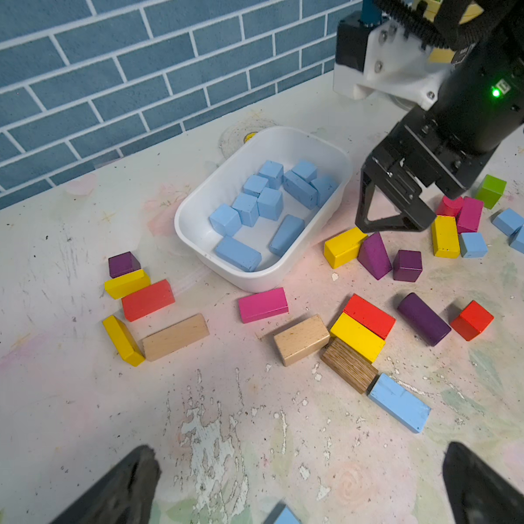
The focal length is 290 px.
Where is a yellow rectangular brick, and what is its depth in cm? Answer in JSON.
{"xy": [125, 284], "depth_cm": 38.0}
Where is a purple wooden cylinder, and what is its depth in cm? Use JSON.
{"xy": [416, 311], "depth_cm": 34.8}
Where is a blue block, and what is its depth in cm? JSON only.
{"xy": [387, 394], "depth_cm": 31.5}
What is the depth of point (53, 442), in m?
0.313
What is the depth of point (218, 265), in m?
0.354
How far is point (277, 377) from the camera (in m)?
0.341
